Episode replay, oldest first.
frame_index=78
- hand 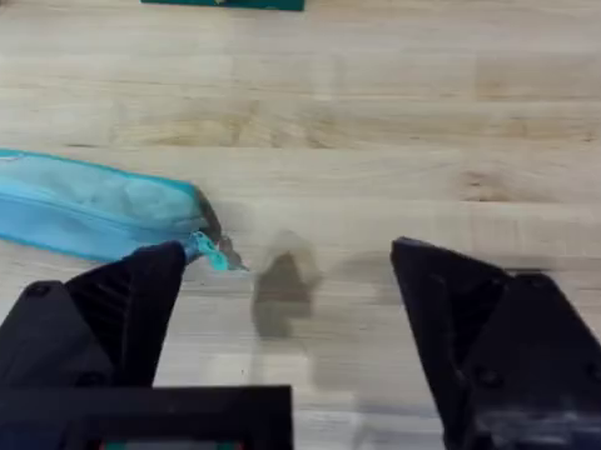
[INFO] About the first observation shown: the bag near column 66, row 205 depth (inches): 12
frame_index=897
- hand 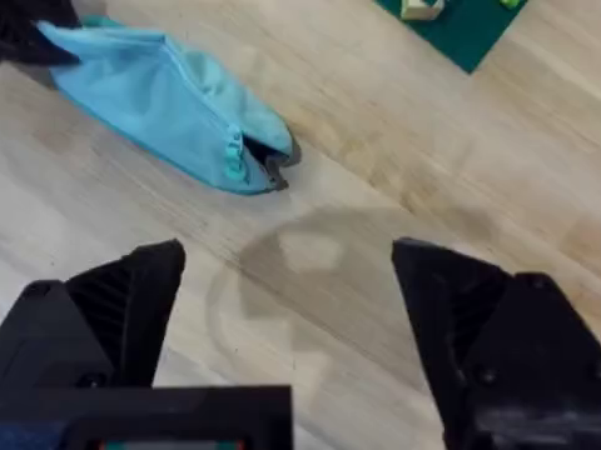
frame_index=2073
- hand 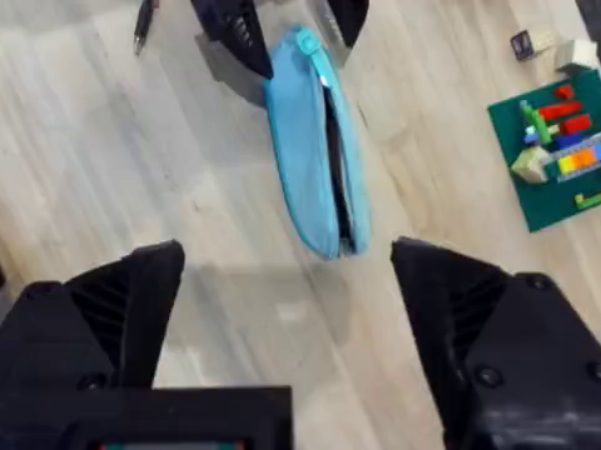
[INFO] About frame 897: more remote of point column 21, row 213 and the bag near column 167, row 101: point column 21, row 213
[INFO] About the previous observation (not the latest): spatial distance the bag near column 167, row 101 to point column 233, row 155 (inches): 3
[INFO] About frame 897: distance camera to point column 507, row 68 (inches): 17
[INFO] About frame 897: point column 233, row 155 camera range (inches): 13
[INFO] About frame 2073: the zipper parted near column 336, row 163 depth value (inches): 17
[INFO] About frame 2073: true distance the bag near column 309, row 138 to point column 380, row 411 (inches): 12
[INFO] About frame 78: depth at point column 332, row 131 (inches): 16
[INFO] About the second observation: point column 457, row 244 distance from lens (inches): 17
